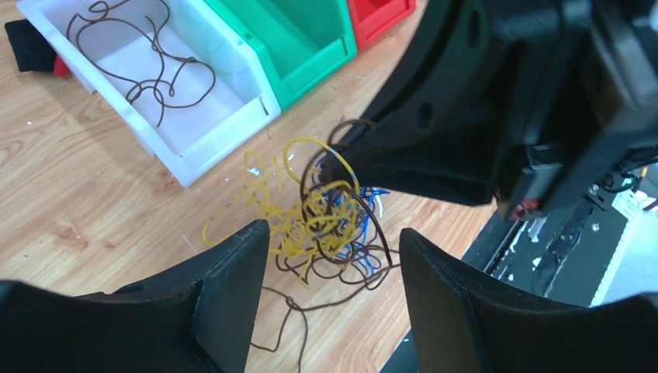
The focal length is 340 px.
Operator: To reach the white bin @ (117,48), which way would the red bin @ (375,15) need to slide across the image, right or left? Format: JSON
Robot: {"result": "left"}
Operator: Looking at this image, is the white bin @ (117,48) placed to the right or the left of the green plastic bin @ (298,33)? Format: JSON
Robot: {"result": "left"}
